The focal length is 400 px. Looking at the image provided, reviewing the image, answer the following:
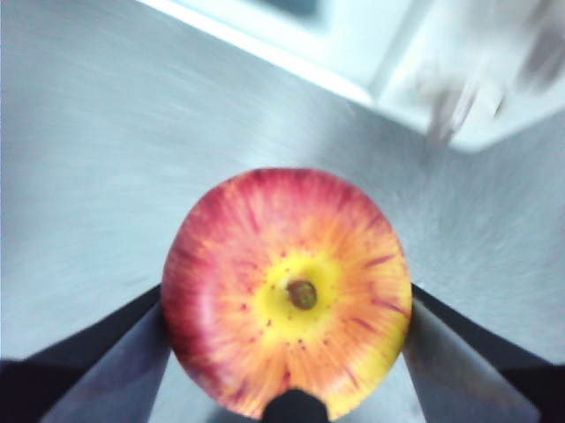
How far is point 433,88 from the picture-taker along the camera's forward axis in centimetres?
17.0

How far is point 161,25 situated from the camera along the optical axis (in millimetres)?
254

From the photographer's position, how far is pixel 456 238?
9.94 inches

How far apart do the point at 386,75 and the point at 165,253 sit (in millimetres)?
166

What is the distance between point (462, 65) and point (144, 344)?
0.14 meters

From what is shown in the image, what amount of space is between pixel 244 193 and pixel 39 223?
21.4 centimetres

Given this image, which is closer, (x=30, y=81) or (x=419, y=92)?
(x=419, y=92)

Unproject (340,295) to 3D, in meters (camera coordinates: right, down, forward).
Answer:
(0.012, 0.020, 0.094)

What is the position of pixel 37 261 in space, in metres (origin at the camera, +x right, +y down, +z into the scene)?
(-0.158, 0.032, 0.251)

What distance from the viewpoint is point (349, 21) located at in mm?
213

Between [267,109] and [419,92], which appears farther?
[267,109]

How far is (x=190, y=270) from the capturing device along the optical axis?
9.3 cm

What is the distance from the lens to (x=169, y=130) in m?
0.25

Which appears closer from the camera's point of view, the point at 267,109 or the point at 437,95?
the point at 437,95

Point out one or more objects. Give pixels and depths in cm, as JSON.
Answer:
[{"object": "apple", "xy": [289, 292], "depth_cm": 9.2}]

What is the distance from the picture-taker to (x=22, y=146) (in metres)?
0.25

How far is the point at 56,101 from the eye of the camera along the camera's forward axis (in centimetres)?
25.3

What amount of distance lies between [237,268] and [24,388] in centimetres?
4.4
